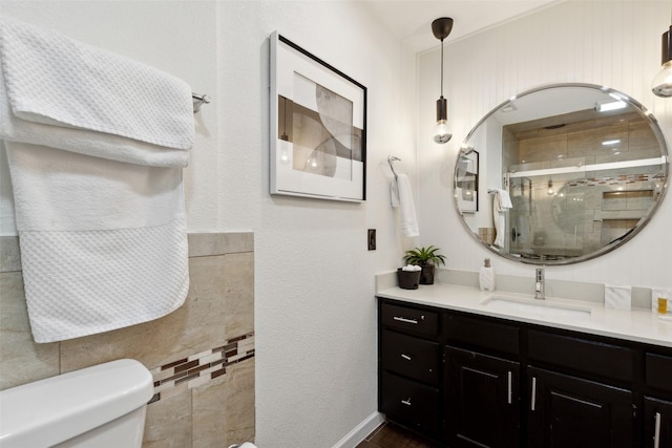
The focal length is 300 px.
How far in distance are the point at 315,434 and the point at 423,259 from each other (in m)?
1.22

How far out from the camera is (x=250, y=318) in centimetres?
115

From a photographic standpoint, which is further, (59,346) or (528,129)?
(528,129)

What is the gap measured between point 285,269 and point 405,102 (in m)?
1.52

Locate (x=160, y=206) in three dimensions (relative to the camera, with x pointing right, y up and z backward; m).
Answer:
(-0.50, 0.05, -0.86)

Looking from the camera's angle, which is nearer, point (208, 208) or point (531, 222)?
point (208, 208)

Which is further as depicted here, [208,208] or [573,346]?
[573,346]

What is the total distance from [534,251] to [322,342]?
135cm

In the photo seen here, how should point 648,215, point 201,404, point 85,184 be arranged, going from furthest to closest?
point 648,215 > point 201,404 > point 85,184

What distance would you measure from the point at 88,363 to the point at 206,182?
59 centimetres

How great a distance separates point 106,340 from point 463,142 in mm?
2120

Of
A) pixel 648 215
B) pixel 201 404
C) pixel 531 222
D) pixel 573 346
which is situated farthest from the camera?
pixel 531 222

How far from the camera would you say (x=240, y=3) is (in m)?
1.14

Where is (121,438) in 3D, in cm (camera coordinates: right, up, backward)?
(-49, -48, -69)

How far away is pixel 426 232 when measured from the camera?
7.31 feet

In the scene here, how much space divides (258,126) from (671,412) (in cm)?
184

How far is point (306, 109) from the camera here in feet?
4.49

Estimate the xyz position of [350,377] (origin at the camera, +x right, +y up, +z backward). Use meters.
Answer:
(0.08, -0.83, -1.66)

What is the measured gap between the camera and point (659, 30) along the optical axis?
58.7 inches

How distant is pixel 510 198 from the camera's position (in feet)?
6.18

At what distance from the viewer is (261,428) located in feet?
3.97

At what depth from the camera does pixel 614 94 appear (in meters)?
1.59

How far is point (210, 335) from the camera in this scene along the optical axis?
1.03 m
